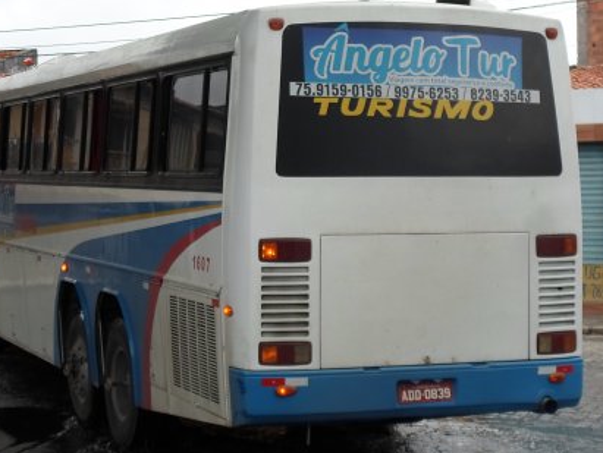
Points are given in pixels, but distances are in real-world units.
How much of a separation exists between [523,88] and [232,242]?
2.19 metres

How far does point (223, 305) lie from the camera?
7.74 meters

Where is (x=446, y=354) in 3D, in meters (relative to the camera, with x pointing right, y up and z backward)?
(0.89, -0.78, -8.02)

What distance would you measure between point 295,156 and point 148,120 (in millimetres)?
1841

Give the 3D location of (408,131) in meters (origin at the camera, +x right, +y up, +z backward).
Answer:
(0.66, 0.59, -8.03)

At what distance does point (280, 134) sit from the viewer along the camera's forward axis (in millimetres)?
7703

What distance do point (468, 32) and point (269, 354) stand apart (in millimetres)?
2397

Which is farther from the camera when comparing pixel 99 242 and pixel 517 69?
pixel 99 242

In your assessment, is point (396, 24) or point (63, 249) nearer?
point (396, 24)

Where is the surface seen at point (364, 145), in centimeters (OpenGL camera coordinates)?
(39, 50, -793)

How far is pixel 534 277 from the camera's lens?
27.1ft

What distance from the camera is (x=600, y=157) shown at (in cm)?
2153

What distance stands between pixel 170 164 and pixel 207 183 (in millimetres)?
727

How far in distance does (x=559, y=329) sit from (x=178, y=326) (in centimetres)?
246

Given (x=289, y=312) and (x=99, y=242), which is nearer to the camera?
(x=289, y=312)

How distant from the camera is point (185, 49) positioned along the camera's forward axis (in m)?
8.63

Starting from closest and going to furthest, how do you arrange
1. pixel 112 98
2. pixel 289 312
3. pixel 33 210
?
1. pixel 289 312
2. pixel 112 98
3. pixel 33 210

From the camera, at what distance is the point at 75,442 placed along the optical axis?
10.3 meters

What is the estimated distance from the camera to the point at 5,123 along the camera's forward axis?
13510 mm

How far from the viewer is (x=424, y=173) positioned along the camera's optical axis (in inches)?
316

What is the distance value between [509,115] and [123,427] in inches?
148

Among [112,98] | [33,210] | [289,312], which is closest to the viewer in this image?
[289,312]

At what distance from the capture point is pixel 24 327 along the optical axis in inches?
501
